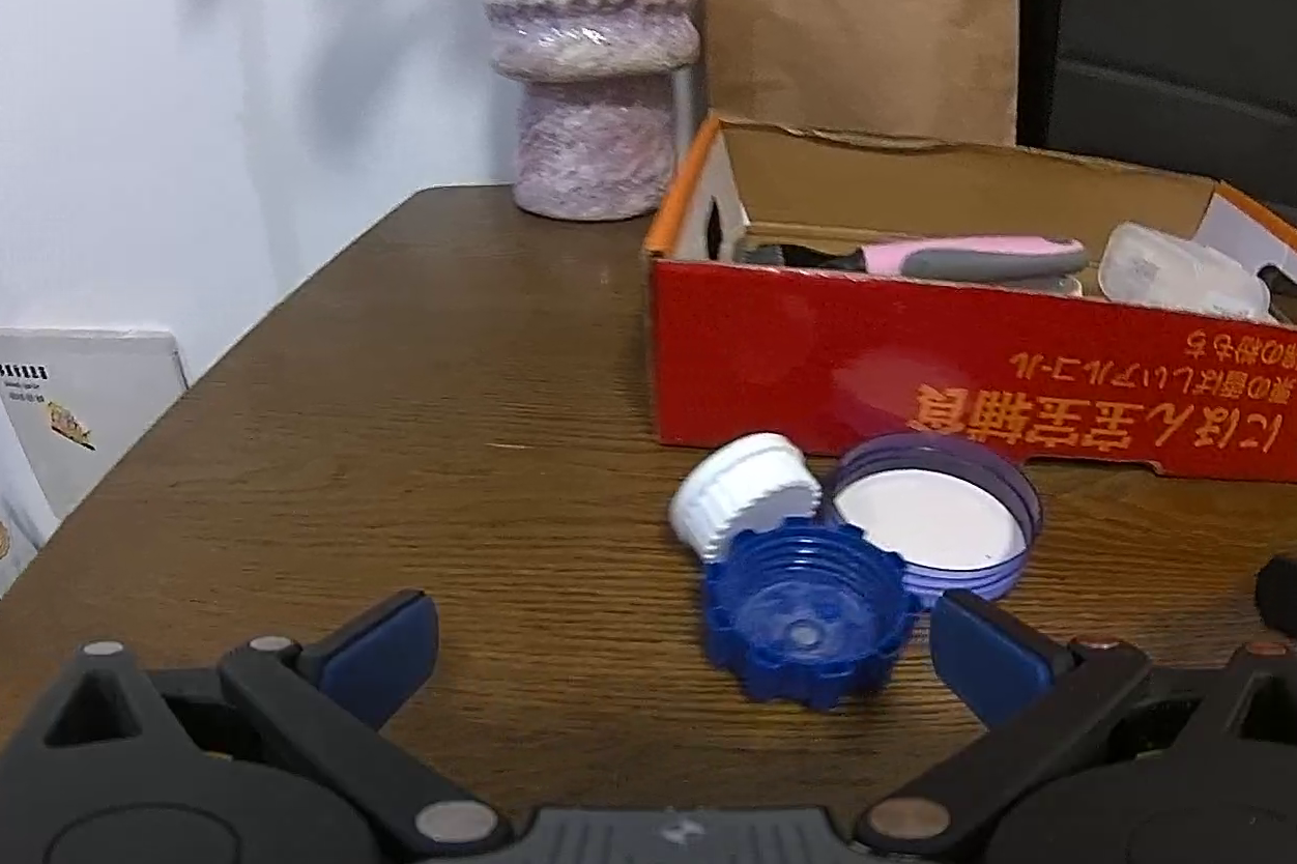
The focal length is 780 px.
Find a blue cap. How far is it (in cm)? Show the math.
Location: (813, 613)
Endpoints: (704, 597), (912, 629)
Size in pixels = √((912 - 704)² + (629 - 597)²) = 210 px
Actual size ≈ 5.3 cm
Distance from the camera = focal length · actual size / size in pixels = 780 · 5.3 / 210 = 19.7 cm
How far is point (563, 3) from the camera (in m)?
0.393
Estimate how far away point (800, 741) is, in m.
0.176
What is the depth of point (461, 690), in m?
0.187
